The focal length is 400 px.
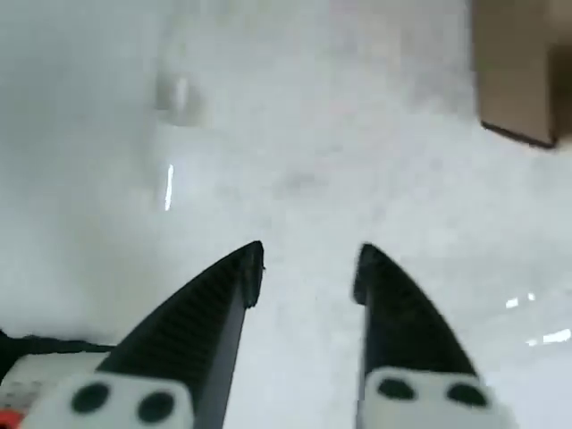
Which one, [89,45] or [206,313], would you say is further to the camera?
[89,45]

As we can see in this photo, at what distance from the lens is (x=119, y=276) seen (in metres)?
0.21

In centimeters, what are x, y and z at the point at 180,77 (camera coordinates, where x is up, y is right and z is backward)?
(6.0, -4.9, -17.5)

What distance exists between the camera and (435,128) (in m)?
0.19

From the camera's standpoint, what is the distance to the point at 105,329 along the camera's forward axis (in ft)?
0.73

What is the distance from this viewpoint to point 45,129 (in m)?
0.18

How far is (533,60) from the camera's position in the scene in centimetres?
14.2

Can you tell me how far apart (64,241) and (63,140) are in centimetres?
5.2

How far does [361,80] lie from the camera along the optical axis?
18.0cm

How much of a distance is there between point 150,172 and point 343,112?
0.313 feet

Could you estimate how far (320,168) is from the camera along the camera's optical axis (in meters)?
0.19

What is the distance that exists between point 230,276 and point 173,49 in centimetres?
10.7

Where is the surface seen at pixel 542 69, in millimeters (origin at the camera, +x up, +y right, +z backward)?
(50, 86, -138)

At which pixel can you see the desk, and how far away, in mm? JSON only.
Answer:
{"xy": [313, 161], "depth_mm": 193}

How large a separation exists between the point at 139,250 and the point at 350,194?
0.11 m

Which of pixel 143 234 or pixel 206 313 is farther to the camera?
pixel 143 234

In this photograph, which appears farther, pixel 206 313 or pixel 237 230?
pixel 237 230

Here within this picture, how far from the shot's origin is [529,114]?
15.3 cm
